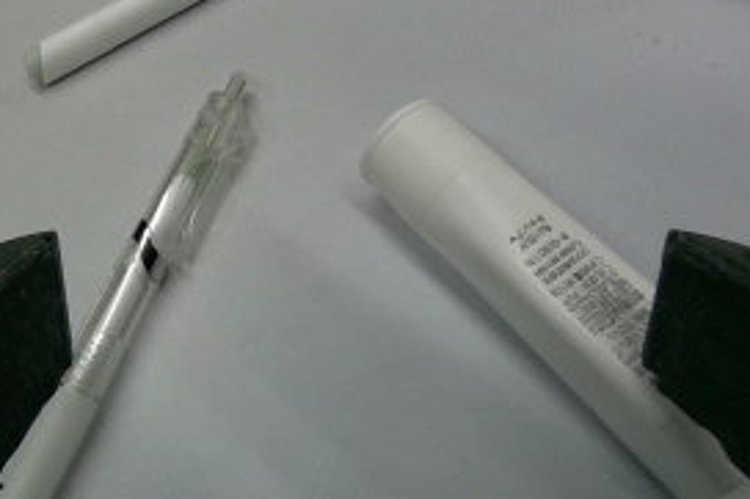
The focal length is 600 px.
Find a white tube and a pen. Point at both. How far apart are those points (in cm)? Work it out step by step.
White tube: at (561, 288), depth ~ 10.8 cm
Pen: at (216, 141), depth ~ 17.0 cm
Gap across the image ~ 7.8 cm
Depth gap = 17.0 - 10.8 = 6.2 cm
Total distance = sqrt(gap across the image**2 + depth gap**2) = sqrt(7.8**2 + 6.2**2) = 10.0 cm
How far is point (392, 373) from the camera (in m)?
0.126
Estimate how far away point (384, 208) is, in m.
0.148
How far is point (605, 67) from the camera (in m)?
0.158
